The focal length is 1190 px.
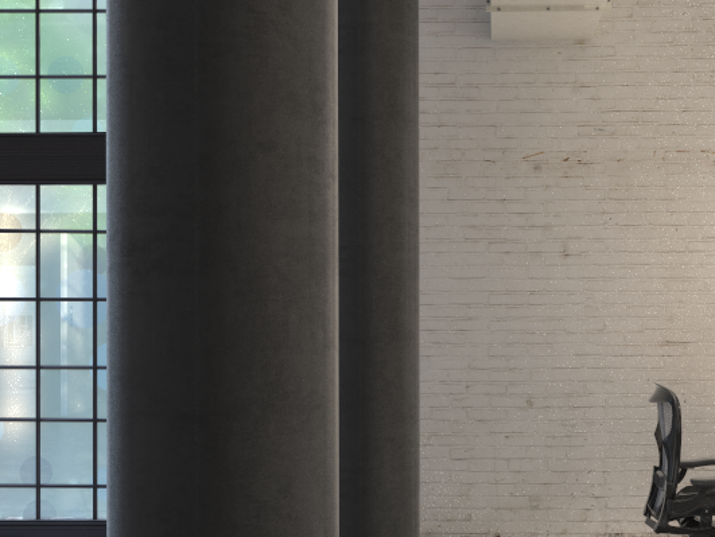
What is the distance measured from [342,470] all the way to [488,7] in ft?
8.08

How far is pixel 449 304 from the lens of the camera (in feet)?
23.0

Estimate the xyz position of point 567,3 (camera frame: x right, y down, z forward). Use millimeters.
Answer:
(1070, -1353, 6024)

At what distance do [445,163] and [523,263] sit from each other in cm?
75

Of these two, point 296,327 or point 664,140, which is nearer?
point 296,327

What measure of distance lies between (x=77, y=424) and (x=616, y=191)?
3.60 metres

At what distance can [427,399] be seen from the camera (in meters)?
7.02

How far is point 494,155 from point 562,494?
203 cm

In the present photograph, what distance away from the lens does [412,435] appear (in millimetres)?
5750

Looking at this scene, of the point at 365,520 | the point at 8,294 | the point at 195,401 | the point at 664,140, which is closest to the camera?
the point at 195,401

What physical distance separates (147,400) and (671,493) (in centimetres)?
337

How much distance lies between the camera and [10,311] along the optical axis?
764 centimetres

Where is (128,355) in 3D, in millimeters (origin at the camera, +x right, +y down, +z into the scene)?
(-492, 189, 2637)

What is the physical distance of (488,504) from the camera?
22.9 ft

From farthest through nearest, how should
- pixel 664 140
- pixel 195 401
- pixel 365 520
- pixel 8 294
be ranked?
pixel 8 294, pixel 664 140, pixel 365 520, pixel 195 401

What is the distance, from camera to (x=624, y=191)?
690 cm

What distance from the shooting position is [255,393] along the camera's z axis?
2.58m

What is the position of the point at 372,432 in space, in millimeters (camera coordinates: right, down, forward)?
(72, 773, 5631)

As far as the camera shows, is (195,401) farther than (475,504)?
No

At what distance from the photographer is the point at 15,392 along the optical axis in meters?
7.63

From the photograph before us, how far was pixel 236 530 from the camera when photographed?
2565 mm

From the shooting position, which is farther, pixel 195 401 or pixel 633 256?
pixel 633 256

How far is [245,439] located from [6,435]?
547cm
